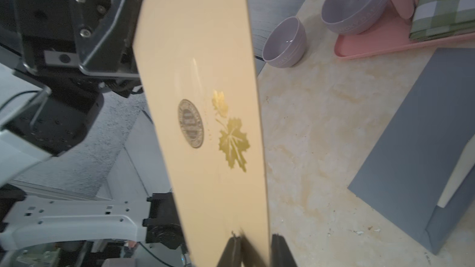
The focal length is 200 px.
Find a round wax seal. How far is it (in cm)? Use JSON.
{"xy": [191, 123], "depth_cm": 11.1}
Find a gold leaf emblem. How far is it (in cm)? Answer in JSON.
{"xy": [234, 142], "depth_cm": 8.5}
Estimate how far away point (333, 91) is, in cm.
37.8
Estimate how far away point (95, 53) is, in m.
0.127
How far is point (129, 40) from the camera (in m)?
0.128
